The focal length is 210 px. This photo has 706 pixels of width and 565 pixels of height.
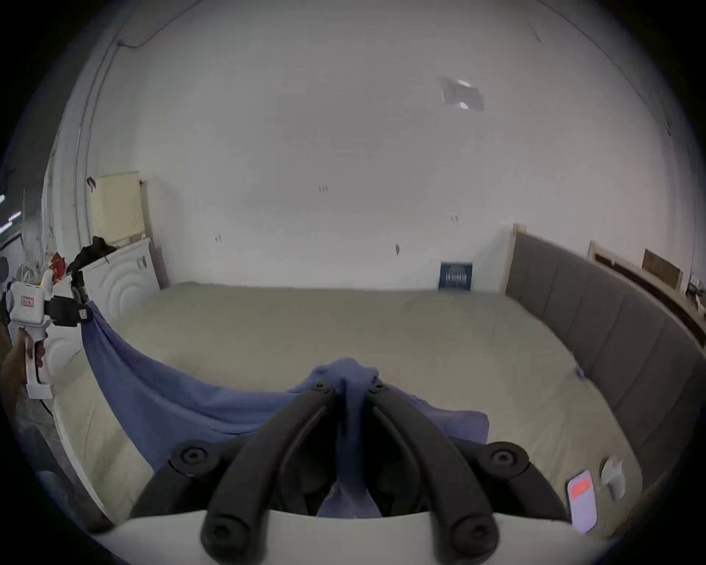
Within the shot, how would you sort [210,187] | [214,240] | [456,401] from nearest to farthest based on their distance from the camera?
1. [456,401]
2. [210,187]
3. [214,240]

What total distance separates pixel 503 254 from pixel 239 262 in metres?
1.409

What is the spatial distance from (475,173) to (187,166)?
60.25 inches

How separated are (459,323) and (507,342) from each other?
18.5 centimetres

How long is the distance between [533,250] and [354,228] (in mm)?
802

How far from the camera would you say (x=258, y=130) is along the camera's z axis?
29.99 inches

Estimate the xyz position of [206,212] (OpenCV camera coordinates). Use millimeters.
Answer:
(-817, -391, 939)

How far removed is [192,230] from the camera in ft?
3.227

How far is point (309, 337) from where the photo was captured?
2.091 feet

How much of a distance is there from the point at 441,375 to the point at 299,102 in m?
1.181

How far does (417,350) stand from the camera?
56.3 centimetres

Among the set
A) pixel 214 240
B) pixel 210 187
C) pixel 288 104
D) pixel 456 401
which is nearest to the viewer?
pixel 456 401

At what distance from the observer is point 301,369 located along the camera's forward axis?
505 millimetres

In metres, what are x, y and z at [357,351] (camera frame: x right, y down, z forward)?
(0.012, 0.195, 0.574)

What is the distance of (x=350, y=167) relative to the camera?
0.822m

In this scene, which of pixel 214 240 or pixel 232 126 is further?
pixel 214 240

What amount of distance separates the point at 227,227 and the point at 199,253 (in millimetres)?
290

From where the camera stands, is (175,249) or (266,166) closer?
(266,166)

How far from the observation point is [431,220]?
2.885 ft

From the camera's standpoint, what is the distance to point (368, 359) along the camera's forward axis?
0.542 metres

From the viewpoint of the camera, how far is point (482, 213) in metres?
0.837

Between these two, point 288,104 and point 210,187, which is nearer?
point 288,104

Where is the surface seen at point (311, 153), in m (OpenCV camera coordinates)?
(-0.185, -0.576, 0.805)
